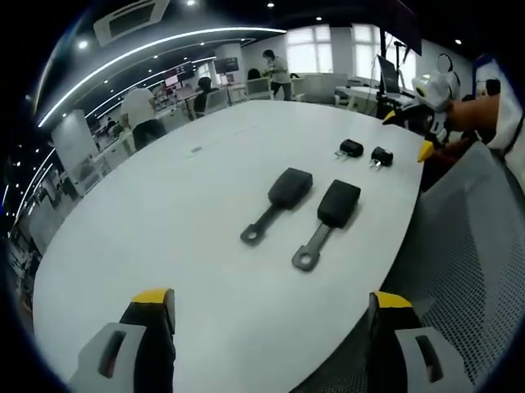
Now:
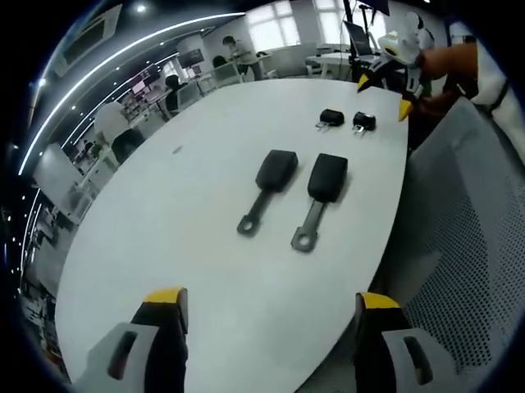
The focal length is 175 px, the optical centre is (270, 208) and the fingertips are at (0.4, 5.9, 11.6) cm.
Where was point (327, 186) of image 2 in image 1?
[337, 212]
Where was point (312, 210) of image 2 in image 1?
[319, 231]
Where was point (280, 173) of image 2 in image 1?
[293, 192]
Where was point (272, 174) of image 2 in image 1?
[285, 191]
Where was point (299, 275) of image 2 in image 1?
[295, 293]
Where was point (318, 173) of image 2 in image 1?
[330, 198]
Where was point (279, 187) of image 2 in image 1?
[289, 204]
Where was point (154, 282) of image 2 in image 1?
[145, 277]
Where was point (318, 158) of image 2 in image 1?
[332, 183]
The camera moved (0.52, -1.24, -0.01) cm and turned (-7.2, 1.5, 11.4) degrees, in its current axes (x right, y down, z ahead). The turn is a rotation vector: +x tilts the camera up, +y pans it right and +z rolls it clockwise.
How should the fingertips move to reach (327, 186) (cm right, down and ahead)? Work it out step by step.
Same point in image 1: (337, 212)
Lens distortion: small
Without the rotation = (337, 212) rotated by (7.2, -1.5, -11.4) degrees = (330, 177)
Disparity in y = 177 - 186 = -9 px, too small to triangulate
Depth ≈ 23.5 cm
Right of the camera ≈ 8.1 cm
Down from the camera ≈ -3.1 cm
Offset = (right, down, depth) - fingertips = (8.1, -3.1, 23.5) - (0.4, 5.9, 11.6) = (7.7, -9.0, 11.9) cm
Between the fingers? no
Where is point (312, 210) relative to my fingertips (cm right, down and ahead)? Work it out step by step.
Same point in image 1: (319, 231)
Lens distortion: too large to triangulate
Depth ≈ 24.1 cm
Right of the camera ≈ 6.0 cm
Down from the camera ≈ 0.2 cm
Offset = (right, down, depth) - fingertips = (6.0, 0.2, 24.1) - (0.4, 5.9, 11.6) = (5.6, -5.7, 12.5) cm
Between the fingers? no
